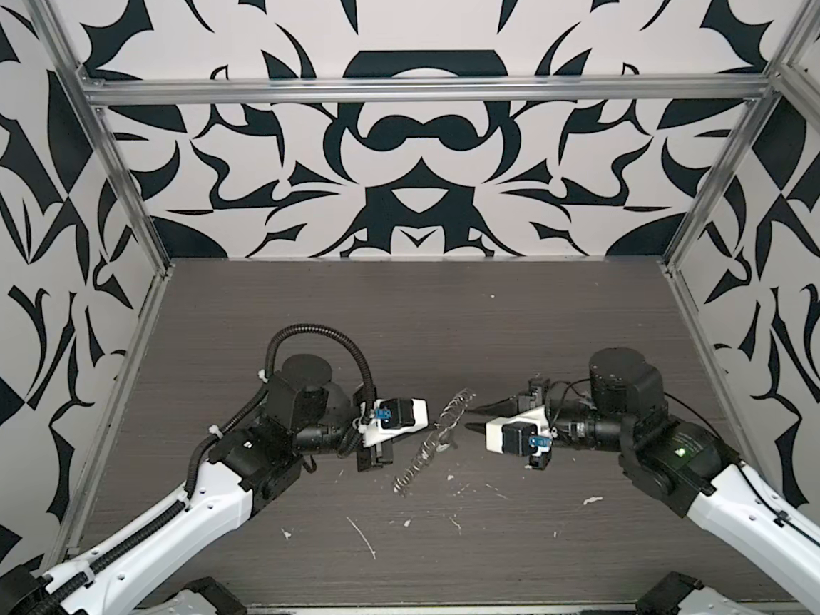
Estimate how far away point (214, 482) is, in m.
0.533
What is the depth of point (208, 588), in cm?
67.8
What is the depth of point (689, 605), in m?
0.643
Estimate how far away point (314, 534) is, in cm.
85.6
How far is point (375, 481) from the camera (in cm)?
90.4
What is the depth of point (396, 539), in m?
0.855
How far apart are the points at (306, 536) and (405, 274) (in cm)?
60.4
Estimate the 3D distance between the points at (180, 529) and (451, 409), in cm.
36.6
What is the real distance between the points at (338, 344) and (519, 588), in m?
0.521
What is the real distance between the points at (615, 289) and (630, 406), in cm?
73.2
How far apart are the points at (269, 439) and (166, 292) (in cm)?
73.8
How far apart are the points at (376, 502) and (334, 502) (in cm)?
7.1
